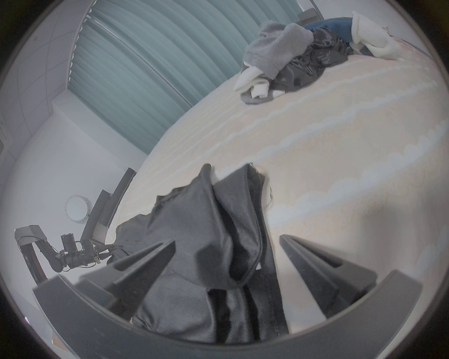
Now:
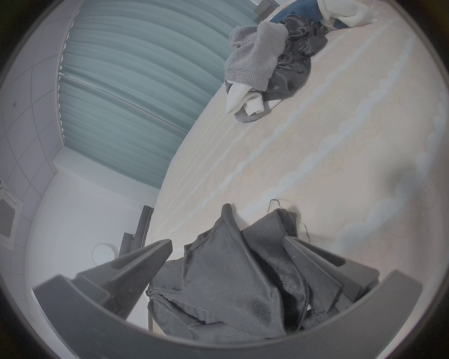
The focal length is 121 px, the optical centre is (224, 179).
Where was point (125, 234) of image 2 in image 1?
[103, 192]
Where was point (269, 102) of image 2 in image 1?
[274, 91]
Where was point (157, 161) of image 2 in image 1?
[154, 127]
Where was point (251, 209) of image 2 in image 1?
[228, 171]
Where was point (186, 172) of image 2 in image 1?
[179, 139]
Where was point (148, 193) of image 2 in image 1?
[136, 157]
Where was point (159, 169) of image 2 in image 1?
[154, 135]
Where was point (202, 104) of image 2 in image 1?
[215, 84]
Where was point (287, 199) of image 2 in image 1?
[261, 166]
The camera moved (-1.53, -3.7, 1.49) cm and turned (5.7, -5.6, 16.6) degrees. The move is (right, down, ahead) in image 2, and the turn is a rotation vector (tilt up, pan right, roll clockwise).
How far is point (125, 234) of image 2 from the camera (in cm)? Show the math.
In image 1: (103, 192)
Lens distortion: too large to triangulate
Estimated depth ≈ 172.0 cm
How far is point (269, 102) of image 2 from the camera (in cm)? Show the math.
In image 1: (274, 91)
Lens distortion: too large to triangulate
Estimated depth ≈ 19.0 cm
